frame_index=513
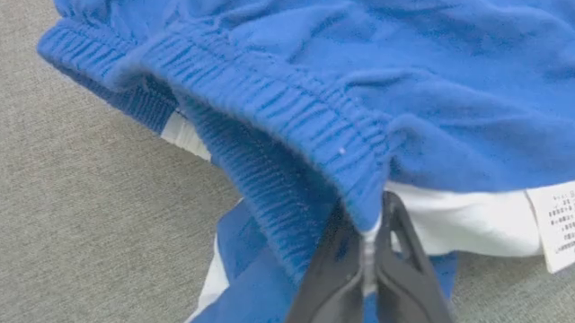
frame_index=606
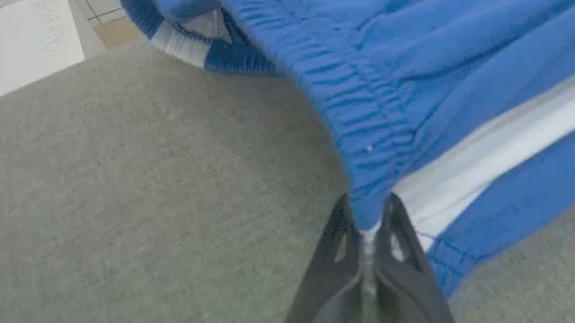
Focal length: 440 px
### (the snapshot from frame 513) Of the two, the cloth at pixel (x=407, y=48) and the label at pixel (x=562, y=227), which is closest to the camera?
label

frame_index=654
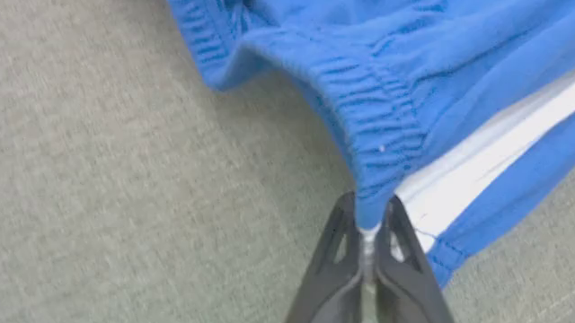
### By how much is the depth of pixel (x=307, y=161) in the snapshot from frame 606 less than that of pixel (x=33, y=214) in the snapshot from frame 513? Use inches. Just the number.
1.7

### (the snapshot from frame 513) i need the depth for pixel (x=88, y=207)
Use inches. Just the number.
7.6

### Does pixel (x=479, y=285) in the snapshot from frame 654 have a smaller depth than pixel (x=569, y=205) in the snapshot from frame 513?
No.

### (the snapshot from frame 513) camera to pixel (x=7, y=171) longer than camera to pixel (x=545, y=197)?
Yes.

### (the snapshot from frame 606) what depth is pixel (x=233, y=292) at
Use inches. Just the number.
5.1

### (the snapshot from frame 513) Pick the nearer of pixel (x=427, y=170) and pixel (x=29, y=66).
pixel (x=427, y=170)

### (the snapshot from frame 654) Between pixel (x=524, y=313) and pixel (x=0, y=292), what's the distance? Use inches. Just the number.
7.2

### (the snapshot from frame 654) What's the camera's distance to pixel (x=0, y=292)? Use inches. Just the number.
5.9

